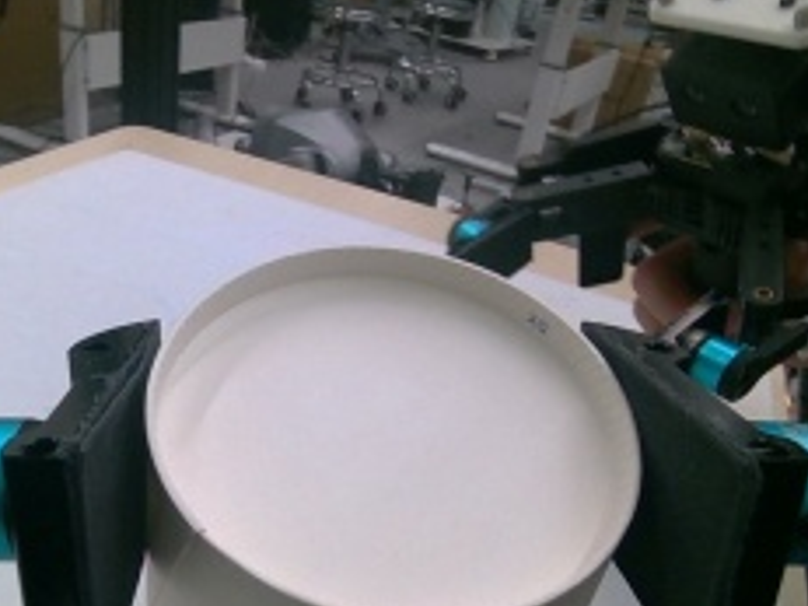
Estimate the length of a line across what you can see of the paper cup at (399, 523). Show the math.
Physical size ≈ 4.7 cm
Edge pixels: (155, 516), (619, 531)
Apparent size = sqrt((619 - 155)^2 + (531 - 516)^2) = 464 px
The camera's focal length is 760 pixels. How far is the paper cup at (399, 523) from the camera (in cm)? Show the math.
Depth = focal length * physical size / apparent size = 760 * 4.7 / 464 = 7.7 cm
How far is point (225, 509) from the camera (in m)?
0.075
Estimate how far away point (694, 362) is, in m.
0.212
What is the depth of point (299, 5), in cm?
379.1
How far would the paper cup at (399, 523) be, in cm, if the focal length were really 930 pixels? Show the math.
Depth = focal length * physical size / apparent size = 930 * 4.7 / 464 = 9.4 cm
